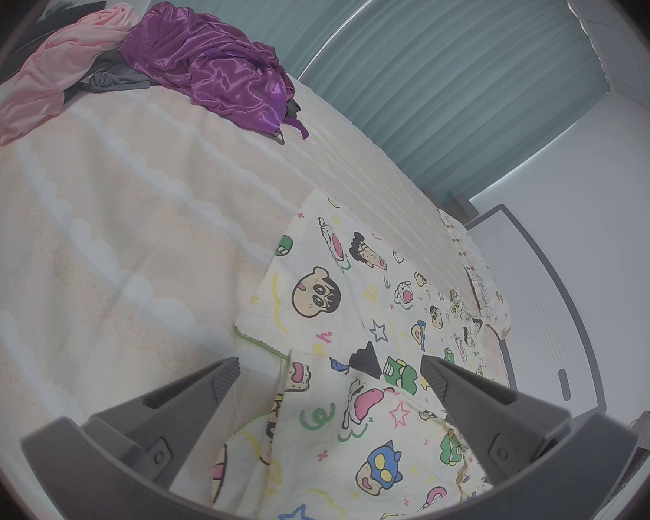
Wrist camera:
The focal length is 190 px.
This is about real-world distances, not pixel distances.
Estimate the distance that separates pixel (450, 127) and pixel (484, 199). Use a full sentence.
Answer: The direct distance between pixel (450, 127) and pixel (484, 199) works out to 26.0 inches.
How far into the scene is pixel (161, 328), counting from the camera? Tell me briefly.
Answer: The picture puts pixel (161, 328) at a depth of 3.3 inches.
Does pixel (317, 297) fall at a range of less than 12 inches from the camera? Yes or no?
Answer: Yes.
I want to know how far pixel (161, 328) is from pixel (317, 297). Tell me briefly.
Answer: distance from pixel (161, 328) to pixel (317, 297) is roughly 4.4 inches
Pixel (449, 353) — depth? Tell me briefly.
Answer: The scene depth at pixel (449, 353) is 11.0 inches.
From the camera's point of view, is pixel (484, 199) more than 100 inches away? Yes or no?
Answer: No.
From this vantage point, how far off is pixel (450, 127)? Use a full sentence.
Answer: In this image, the depth of pixel (450, 127) is roughly 42.0 inches.
